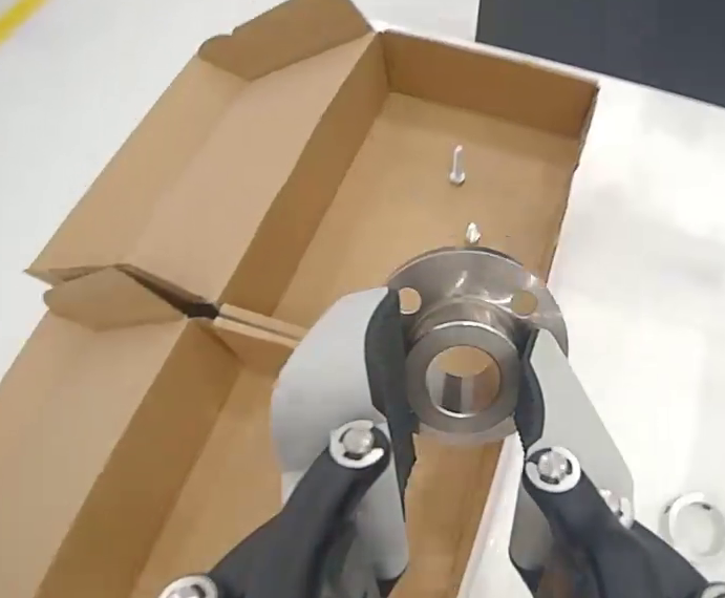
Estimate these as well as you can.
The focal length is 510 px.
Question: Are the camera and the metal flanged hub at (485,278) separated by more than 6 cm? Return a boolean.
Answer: true

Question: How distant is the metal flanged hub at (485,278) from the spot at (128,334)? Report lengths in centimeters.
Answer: approx. 37.3 cm

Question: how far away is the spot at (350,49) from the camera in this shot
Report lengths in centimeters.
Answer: approx. 49.8 cm

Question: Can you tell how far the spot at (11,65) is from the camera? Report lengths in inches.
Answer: approx. 69.2 in

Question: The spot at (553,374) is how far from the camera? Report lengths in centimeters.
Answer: approx. 10.3 cm

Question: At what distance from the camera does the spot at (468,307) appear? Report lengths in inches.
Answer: approx. 4.7 in

